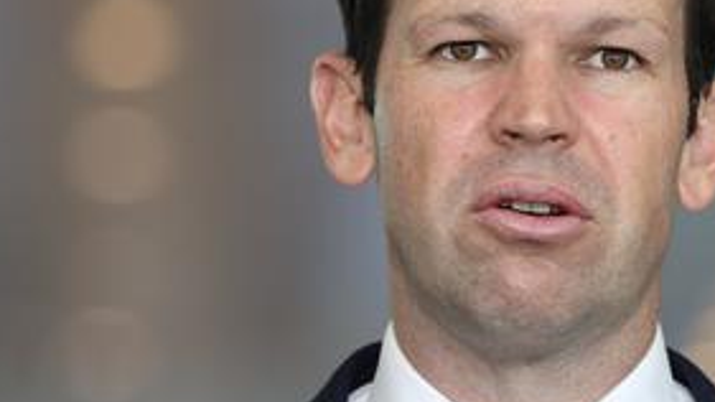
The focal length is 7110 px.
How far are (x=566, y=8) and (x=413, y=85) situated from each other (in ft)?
0.46

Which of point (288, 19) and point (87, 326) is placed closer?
point (288, 19)

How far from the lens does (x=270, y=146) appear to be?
54.8ft

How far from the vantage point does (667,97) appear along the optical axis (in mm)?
5622

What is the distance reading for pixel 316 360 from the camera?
18879mm

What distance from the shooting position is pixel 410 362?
221 inches

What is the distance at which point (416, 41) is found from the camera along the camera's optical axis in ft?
18.5

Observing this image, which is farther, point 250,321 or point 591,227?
point 250,321

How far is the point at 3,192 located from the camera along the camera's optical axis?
1713 cm

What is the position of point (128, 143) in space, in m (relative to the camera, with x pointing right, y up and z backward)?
(-0.54, 0.14, -16.84)

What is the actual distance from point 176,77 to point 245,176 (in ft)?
2.94

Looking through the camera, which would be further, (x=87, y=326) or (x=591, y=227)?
(x=87, y=326)

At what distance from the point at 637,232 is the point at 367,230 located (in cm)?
1182

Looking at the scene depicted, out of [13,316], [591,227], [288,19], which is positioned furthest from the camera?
[13,316]

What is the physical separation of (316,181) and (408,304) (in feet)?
37.1

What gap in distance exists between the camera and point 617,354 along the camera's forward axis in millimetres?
5583

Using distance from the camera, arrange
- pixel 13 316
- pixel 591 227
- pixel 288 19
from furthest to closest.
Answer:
pixel 13 316 → pixel 288 19 → pixel 591 227

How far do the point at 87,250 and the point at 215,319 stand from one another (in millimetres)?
940

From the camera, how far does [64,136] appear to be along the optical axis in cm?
1684

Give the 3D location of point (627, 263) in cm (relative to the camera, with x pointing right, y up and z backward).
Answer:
(21, -5, -547)

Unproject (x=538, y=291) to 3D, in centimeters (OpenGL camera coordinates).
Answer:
(14, -7, -543)

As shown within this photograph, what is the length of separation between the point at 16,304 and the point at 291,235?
0.98 metres

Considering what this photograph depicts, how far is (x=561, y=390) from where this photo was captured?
5.57 m
